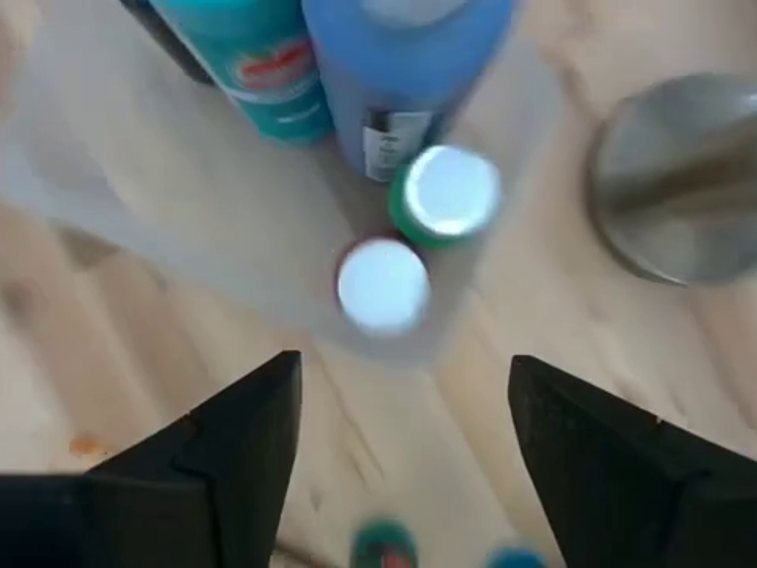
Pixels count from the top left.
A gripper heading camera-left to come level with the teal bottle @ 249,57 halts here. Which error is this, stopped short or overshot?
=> stopped short
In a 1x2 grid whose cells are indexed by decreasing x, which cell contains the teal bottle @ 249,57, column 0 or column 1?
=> column 1
